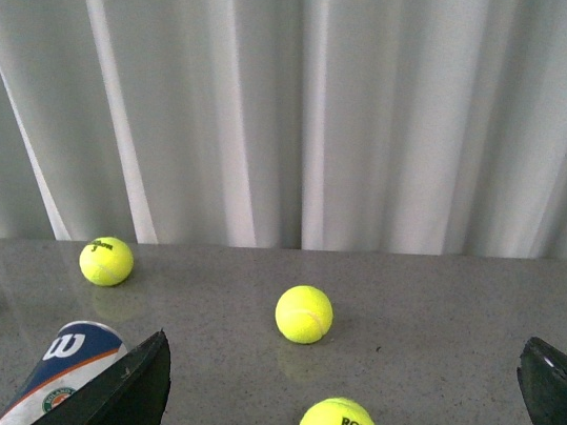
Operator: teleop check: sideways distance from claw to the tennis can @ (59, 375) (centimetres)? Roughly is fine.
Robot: 22 to the left
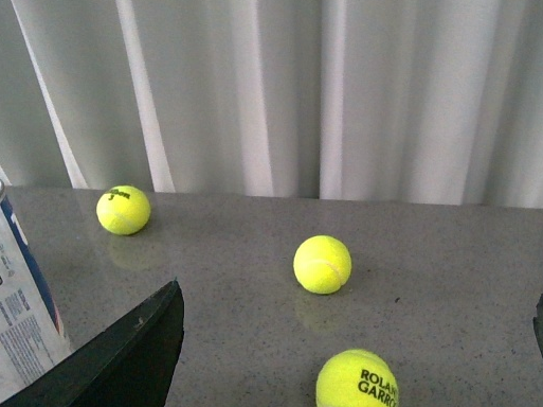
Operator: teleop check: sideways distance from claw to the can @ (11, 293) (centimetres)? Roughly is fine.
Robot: 20 to the left
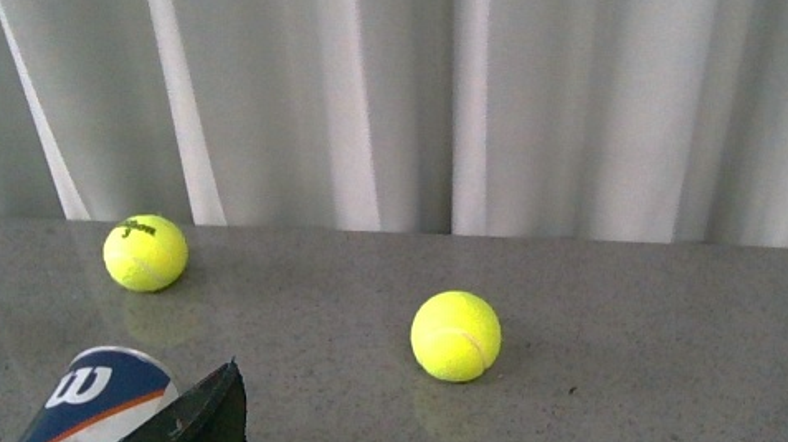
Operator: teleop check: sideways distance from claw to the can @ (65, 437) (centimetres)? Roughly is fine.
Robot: 22 to the left
